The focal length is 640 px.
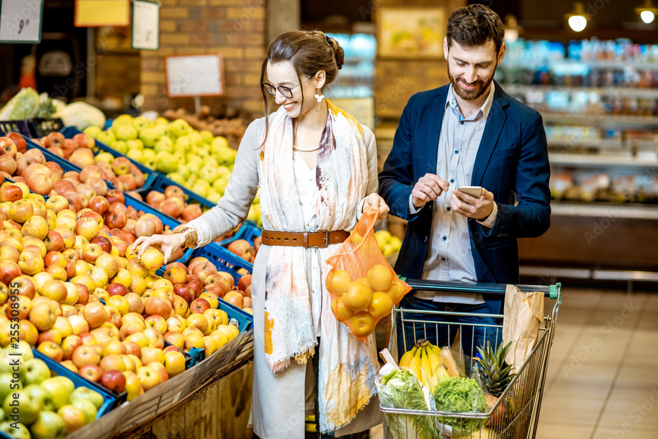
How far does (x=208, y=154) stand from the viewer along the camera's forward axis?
12.7 feet

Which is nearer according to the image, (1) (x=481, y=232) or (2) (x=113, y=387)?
(2) (x=113, y=387)

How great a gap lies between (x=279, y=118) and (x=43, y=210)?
3.08 feet

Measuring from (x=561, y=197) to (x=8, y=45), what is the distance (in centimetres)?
835

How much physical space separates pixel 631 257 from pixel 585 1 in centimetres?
308

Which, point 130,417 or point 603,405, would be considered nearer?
point 130,417

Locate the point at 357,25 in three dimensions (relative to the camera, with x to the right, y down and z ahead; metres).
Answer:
(0.40, -2.69, 8.86)

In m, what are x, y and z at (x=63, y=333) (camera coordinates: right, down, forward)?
(-0.73, 0.31, 1.76)

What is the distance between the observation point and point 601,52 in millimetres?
6738

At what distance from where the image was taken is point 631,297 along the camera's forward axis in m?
6.05

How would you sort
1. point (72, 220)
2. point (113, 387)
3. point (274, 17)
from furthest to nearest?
1. point (274, 17)
2. point (72, 220)
3. point (113, 387)

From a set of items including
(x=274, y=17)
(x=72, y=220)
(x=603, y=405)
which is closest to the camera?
(x=72, y=220)

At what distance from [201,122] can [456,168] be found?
2.58 metres

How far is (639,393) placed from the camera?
3.91 m

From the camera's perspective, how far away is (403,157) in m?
2.26

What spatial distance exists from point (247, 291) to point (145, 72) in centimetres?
304

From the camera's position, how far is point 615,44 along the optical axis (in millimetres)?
6770

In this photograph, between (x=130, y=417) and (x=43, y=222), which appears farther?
(x=43, y=222)

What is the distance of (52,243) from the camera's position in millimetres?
2145

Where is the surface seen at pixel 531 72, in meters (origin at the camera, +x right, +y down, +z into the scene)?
(2.21, -1.61, 6.97)

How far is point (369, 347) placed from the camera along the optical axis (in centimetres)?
210

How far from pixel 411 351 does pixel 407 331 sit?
0.31m

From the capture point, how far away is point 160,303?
213 centimetres
